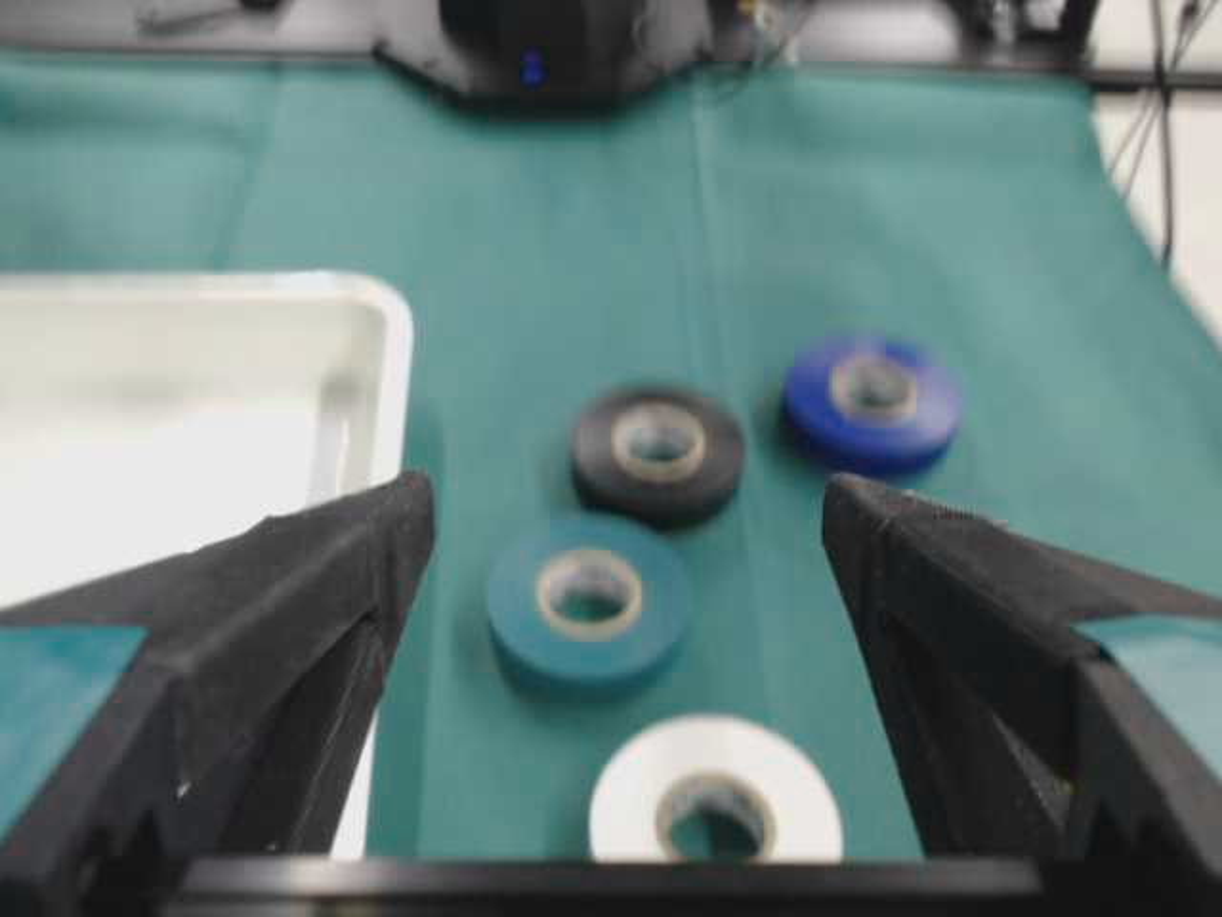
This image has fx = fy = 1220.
Question: Quick one: depth of the teal roll located at (x=587, y=593)? Round it.
Answer: Relative to the camera, the teal roll located at (x=587, y=593) sits at a depth of 0.45 m.

Question: open gripper how much for the teal roll located at (x=587, y=593)? Round it.
Answer: From the image, the width of the teal roll located at (x=587, y=593) is estimated at 0.07 m.

Question: Compute the depth of the white roll located at (x=722, y=765) in camera coordinates. Round it.
Answer: The white roll located at (x=722, y=765) is at a depth of 0.38 m.

